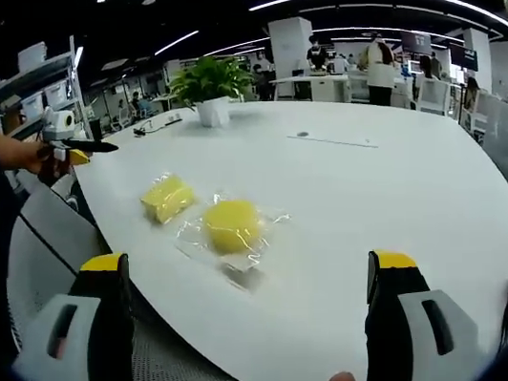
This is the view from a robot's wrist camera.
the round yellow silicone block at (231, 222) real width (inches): 2.7
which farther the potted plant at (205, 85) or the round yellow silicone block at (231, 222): potted plant
